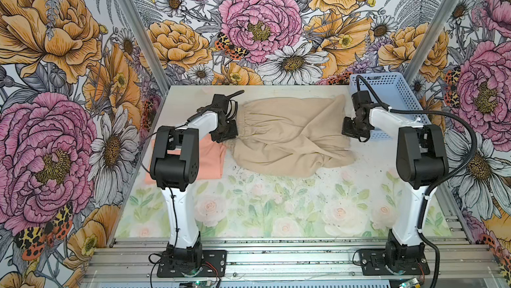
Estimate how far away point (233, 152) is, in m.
0.962
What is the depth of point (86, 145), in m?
0.746
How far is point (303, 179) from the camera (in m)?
0.931
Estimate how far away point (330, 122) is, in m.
1.090
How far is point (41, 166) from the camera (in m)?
0.605
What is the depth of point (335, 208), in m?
0.866
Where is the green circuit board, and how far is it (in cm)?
(201, 283), 72.2 cm
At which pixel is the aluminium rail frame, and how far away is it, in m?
(112, 259), 0.810 m
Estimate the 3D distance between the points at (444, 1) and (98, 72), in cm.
124.1
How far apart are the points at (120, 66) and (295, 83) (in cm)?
76.0
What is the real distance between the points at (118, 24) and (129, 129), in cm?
39.4
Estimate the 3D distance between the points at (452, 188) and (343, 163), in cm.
41.7
